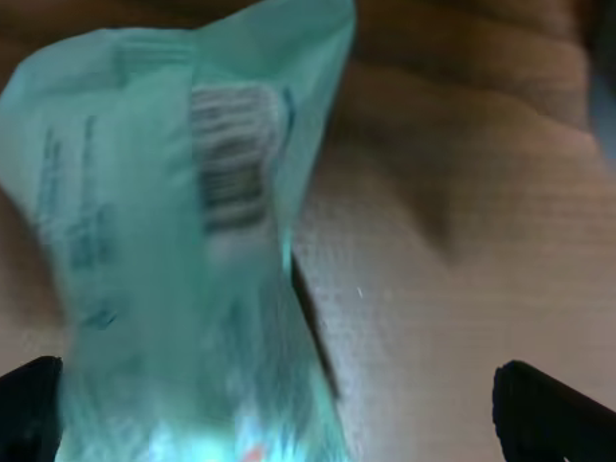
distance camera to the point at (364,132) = 11.0 centimetres
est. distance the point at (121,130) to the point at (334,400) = 9.9 centimetres
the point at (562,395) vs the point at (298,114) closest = the point at (562,395)
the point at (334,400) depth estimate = 13.5 centimetres
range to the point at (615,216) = 13.1 centimetres
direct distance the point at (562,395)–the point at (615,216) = 7.8 centimetres
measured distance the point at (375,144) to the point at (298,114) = 2.2 centimetres
